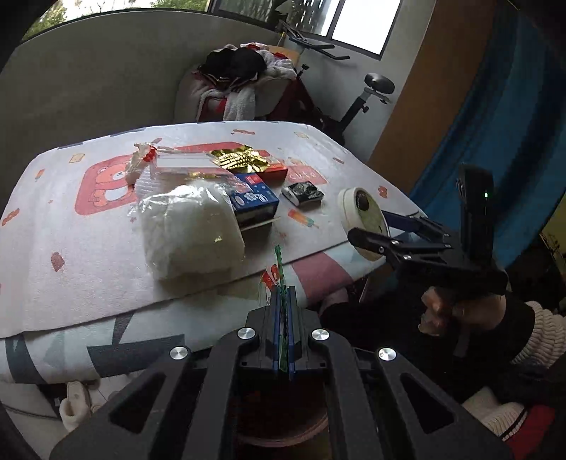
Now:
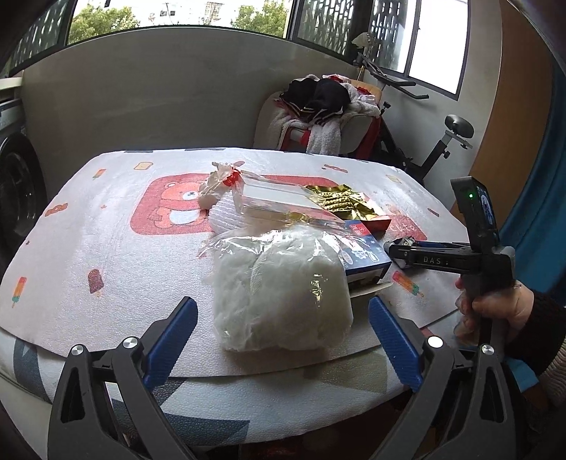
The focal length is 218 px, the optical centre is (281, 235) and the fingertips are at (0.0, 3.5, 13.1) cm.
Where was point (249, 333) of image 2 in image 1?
[168, 259]
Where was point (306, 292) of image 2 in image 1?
[202, 226]
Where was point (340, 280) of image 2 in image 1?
[227, 214]
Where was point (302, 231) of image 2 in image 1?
[197, 184]
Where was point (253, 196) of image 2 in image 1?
[163, 166]
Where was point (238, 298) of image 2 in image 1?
[157, 237]
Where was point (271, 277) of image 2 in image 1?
[176, 218]
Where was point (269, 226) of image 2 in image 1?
[175, 185]
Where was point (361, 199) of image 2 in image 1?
[258, 155]
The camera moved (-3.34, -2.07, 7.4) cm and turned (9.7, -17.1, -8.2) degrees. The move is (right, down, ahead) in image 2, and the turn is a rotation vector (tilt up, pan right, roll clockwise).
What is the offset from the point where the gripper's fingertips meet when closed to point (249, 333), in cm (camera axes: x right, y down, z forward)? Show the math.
Match in image 1: (168, 259)
Lens distortion: too large to triangulate
Estimated depth ≈ 13.8 cm
Right of the camera ≈ -2.2 cm
Down from the camera ≈ 6.7 cm
Offset = (right, down, depth) - fingertips = (-2.2, 6.7, 13.8) - (0.0, 3.5, 13.1) = (-2.2, 3.2, 0.7) cm
Between the fingers? no
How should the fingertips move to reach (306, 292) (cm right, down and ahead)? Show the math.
Match in image 1: (202, 226)
Lens distortion: too large to triangulate
Estimated depth ≈ 14.8 cm
Right of the camera = (x - centre x) × depth / focal length = (306 - 281) × 14.8 / 218 = 1.7 cm
Down from the camera = (y - centre y) × depth / focal length = (292 - 235) × 14.8 / 218 = 3.9 cm
Offset = (right, down, depth) - fingertips = (1.7, 3.9, 14.8) - (0.0, 3.5, 13.1) = (1.7, 0.4, 1.7) cm
Between the fingers? no
